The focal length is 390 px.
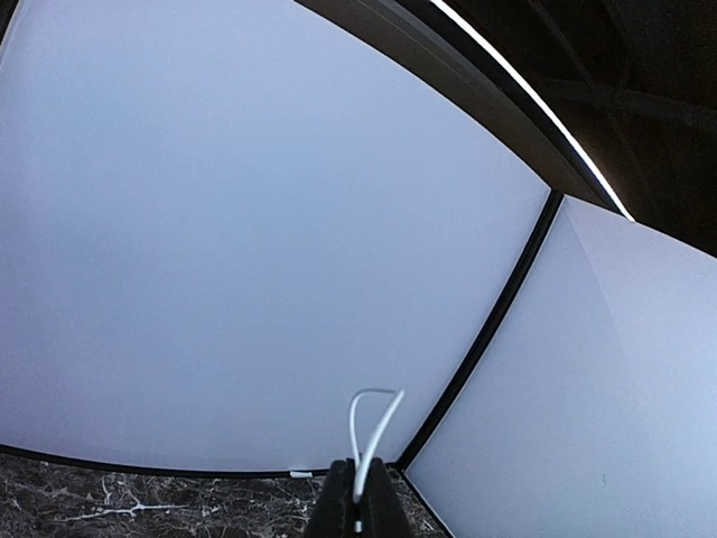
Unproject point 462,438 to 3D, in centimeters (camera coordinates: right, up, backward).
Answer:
(32.7, -48.8, -101.0)

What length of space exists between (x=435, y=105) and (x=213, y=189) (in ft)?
1.418

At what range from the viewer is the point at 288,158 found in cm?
59.1

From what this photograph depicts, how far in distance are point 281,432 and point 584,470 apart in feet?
2.382

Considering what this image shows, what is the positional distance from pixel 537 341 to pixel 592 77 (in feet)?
8.158

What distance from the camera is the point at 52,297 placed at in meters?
0.486

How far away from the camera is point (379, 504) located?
0.069 meters

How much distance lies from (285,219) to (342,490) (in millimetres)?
583

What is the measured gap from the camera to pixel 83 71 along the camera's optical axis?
1.271 feet

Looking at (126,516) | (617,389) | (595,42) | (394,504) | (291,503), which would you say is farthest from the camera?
(595,42)

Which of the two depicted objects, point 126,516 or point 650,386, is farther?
point 650,386

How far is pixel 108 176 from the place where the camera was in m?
0.468

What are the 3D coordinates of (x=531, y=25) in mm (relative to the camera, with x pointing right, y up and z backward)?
(1366, 1834, -2252)

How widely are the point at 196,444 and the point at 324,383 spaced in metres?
0.320

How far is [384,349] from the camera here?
2.879 ft

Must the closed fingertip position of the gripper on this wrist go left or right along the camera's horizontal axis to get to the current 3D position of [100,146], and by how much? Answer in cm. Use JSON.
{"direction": "left", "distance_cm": 35.3}

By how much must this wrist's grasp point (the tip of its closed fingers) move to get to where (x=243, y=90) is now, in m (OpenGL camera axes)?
(-0.158, 0.320, -0.419)

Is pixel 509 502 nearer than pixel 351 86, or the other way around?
pixel 351 86

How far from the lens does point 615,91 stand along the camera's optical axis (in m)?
2.251

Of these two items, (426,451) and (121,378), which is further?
(426,451)

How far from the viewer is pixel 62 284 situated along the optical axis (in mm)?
488

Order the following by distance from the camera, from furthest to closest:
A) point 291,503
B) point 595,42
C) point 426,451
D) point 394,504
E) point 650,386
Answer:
1. point 595,42
2. point 426,451
3. point 291,503
4. point 650,386
5. point 394,504

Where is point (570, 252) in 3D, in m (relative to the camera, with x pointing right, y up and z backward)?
(0.574, 0.045, -0.883)

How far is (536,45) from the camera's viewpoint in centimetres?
241.0

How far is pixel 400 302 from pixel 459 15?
2.475 metres

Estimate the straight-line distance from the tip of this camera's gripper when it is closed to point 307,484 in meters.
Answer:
0.922

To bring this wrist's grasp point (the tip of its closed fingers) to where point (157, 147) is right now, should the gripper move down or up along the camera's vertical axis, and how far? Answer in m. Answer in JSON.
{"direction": "up", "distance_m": 0.231}
